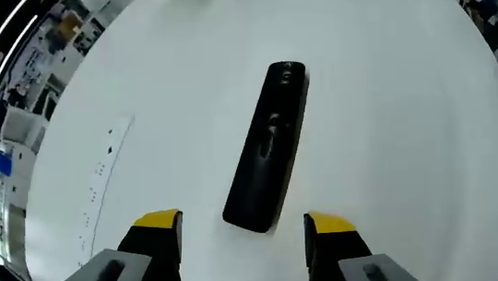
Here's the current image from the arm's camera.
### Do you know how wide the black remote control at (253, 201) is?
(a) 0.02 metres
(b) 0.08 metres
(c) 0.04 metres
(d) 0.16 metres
(c) 0.04 metres

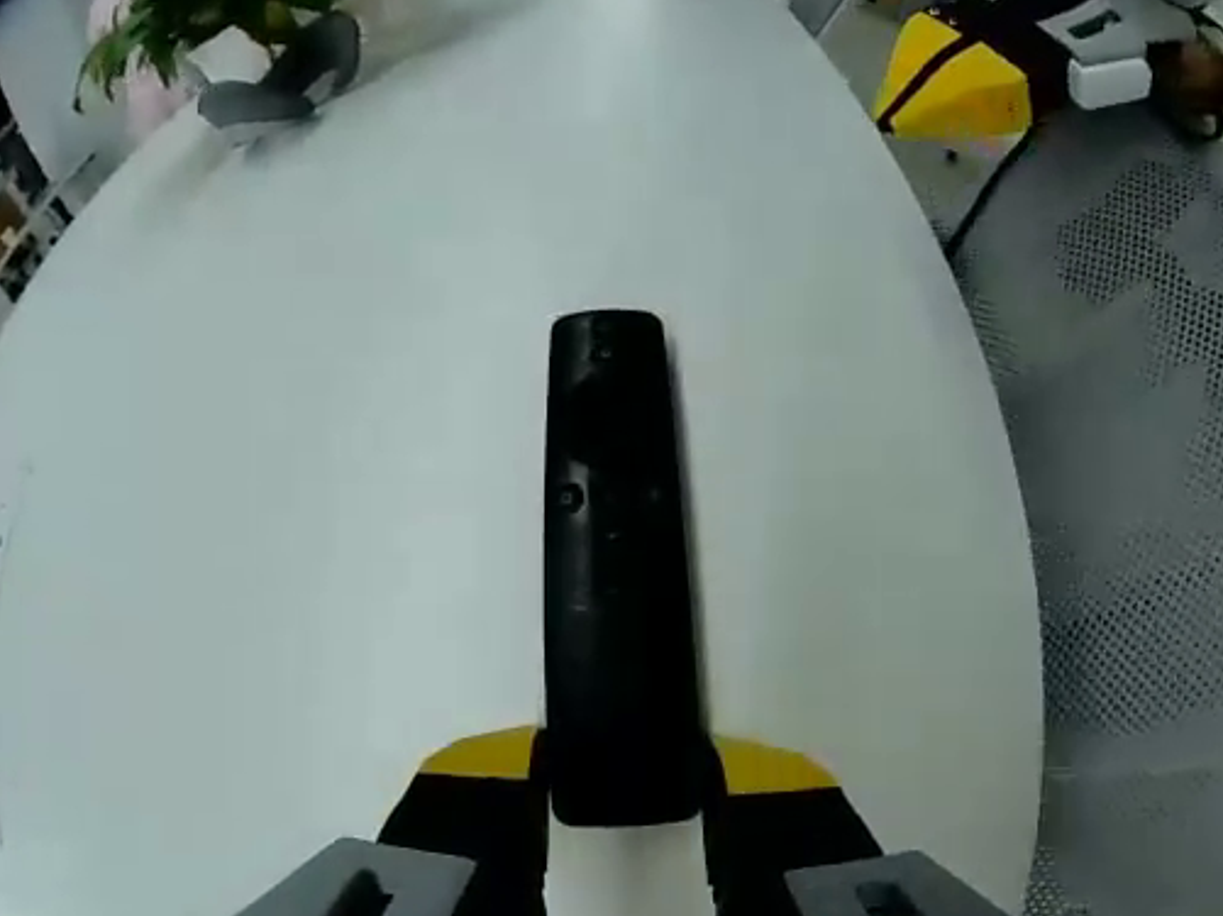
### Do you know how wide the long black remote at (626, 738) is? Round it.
0.04 metres.

